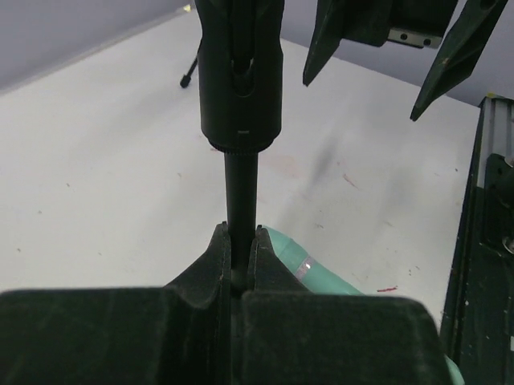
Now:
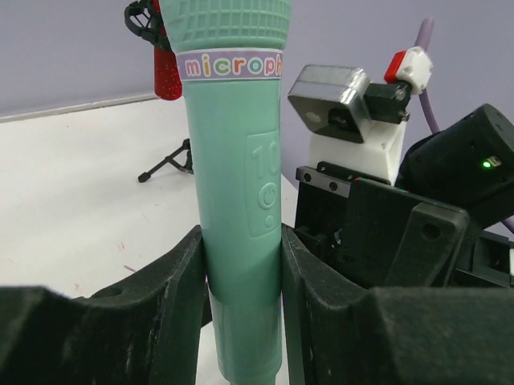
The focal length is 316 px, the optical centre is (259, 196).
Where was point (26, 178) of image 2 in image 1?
[82, 114]
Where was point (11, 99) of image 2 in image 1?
[29, 57]
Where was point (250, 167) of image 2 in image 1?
out of view
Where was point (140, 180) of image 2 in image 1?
[183, 85]
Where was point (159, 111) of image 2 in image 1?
[164, 34]
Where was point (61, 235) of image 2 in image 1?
[141, 144]
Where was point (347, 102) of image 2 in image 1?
out of view
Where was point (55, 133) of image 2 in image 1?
[84, 76]
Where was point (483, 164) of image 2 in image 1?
out of view
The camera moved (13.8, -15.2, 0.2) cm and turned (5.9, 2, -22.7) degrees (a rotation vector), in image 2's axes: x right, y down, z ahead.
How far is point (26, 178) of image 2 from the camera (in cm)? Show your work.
Same point in image 1: (82, 114)
Lens distortion: small
Without the rotation = (82, 114) rotated by (-5.9, -2, 22.7) degrees = (112, 83)
Parallax in y = 83 − 178 = -95 px
Pixels from centre = 83 − 196 = -113 px
Depth = (focal length × move down − pixels from centre × move ahead) / parallax = (316 × (-15.2) − (-113) × 0.2) / (-95) = (-4803.2 − (-22.6)) / (-95) = -4780.6 / (-95) = 50.3 cm
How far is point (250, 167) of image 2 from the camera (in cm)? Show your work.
Same point in image 1: out of view, so can't triangulate
Depth by eye ≈ 11.2 cm
